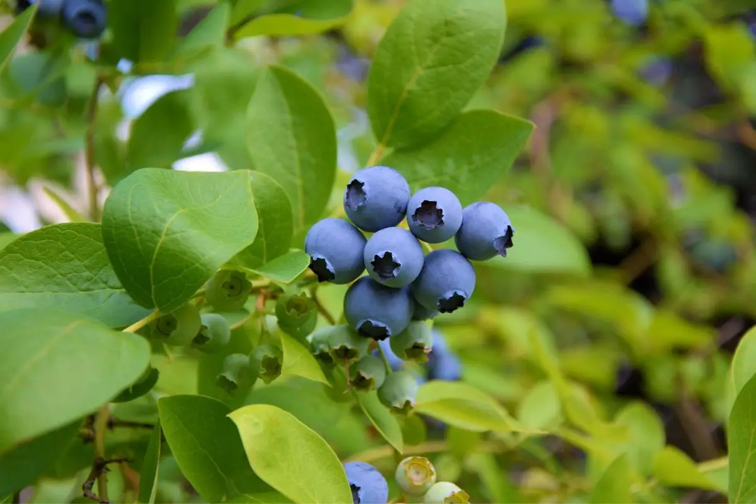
I'd like to know the width of the green leaf at (293,142).
Answer: I'd estimate 0.9 in.
Jaw opening for the ripe blue blueberry at (377,308)?
Answer: It measures about 0.6 in.
In this image, is the blueberry cluster at (403,251) narrower than 4 in? Reply YES or NO.
Answer: YES.
Would you mind estimating how wide the thin branch at (91,151) is?
Answer: Just about 0.1 in.
The unripe green berry at (339,344): how wide?
Answer: Probably around 0.3 in.
What's the overall length of the unripe green berry at (339,344)?
Answer: My estimate is 0.5 in.
Depth comparison between the thin branch at (91,151) and the blueberry cluster at (403,251): which is farther?
Answer: Farther: the thin branch
